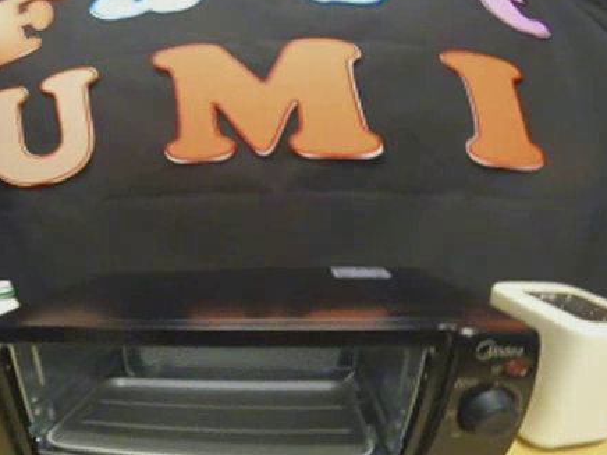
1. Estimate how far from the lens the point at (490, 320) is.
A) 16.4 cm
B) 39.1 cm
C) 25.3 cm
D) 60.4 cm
C
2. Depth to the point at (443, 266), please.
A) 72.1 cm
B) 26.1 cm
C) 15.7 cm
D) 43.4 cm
A
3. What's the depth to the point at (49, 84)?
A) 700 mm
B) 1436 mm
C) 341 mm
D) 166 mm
A
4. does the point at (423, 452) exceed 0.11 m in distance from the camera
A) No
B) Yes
B
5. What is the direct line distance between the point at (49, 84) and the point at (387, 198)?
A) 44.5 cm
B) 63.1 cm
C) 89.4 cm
B
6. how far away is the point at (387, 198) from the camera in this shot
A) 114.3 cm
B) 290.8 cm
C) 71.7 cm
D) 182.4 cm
C
